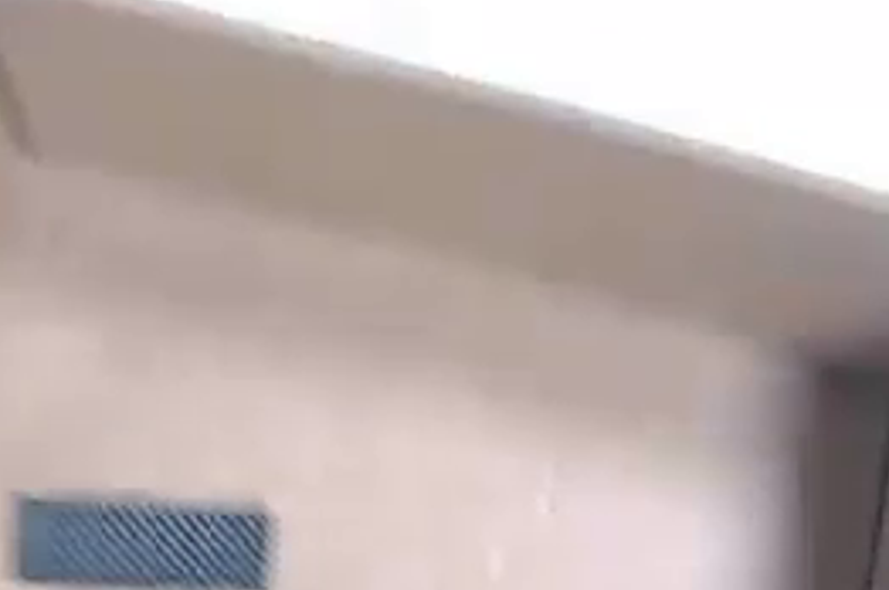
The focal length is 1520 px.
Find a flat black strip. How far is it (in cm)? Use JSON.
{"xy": [147, 544], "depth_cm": 29.5}
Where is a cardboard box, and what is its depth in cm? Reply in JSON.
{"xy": [490, 150], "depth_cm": 26.8}
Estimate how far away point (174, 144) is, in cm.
29.5
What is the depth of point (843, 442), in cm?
30.4
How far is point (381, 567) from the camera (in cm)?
29.7
